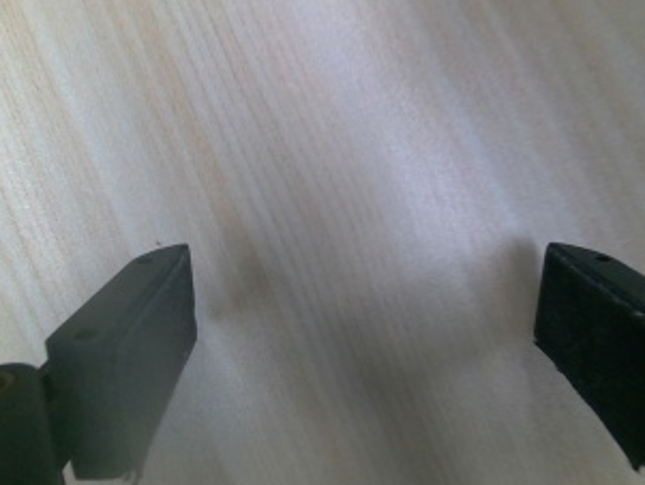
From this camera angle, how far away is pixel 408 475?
0.112 meters

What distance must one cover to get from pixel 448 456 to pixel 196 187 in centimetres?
8.8

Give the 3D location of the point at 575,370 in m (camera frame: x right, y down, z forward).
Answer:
(0.044, 0.022, 0.080)

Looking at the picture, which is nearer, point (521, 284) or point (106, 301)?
point (106, 301)

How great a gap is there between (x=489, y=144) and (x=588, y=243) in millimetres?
32

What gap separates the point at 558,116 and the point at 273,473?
108 millimetres

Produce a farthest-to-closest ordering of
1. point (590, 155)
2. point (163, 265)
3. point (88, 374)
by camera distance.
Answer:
point (590, 155) > point (163, 265) > point (88, 374)

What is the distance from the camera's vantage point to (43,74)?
0.111 meters

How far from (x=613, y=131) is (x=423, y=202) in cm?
4.6

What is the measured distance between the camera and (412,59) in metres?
0.106

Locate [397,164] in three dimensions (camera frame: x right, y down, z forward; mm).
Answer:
(17, -18, 108)

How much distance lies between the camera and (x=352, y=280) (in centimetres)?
11.0

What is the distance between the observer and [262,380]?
11.3cm

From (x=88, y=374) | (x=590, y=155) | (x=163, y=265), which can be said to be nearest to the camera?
(x=88, y=374)

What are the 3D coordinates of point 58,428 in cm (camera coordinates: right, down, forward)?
(-3.7, 2.6, 6.5)

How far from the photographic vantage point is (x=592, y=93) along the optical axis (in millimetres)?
105

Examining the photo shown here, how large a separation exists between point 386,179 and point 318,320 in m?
0.037

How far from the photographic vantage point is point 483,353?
10.9cm

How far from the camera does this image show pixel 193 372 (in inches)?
4.48

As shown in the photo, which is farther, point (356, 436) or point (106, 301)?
point (356, 436)

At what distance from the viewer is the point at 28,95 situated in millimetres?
112

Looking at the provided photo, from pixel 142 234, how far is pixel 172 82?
3.7cm

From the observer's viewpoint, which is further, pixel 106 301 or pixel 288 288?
pixel 288 288
